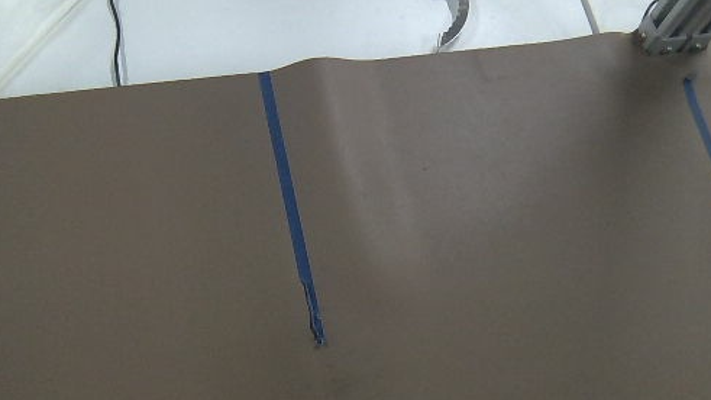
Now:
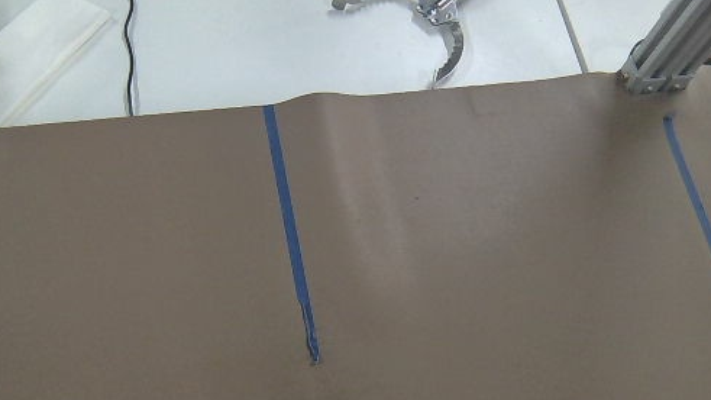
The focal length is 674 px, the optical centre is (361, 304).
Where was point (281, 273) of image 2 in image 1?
[282, 251]
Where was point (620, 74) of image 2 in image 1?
[637, 34]
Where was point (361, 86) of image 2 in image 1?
[361, 52]
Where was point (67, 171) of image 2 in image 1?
[50, 146]
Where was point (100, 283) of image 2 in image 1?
[89, 265]
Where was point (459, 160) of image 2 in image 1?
[468, 127]
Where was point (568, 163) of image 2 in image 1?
[583, 129]
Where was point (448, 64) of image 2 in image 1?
[453, 28]
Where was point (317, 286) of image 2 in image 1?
[320, 264]
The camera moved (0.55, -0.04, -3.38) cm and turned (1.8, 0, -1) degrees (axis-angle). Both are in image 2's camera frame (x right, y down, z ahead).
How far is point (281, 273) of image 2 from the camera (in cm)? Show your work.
In image 1: (282, 251)
Lens distortion: small
Corrected for the turn = (282, 251) rotated by (-1.8, 0, 1) degrees = (283, 271)
Disparity in x = 283 - 281 = 2 px, too small to triangulate
Depth by eye ≈ 58.0 cm
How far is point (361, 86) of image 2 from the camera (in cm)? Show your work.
In image 1: (361, 52)
Lens distortion: small
Corrected for the turn = (361, 52) rotated by (-1.8, 0, 1) degrees = (365, 76)
Disparity in y = 76 - 86 = -10 px
Pixels from centre = 76 - 304 = -228 px
Depth = (focal length × move down - pixels from centre × move ahead) / disparity = (674 × (-0.04) - (-228) × (-3.38)) / (-10) = (-26.96 - 770.64) / (-10) = -797.6 / (-10) = 79.8 cm
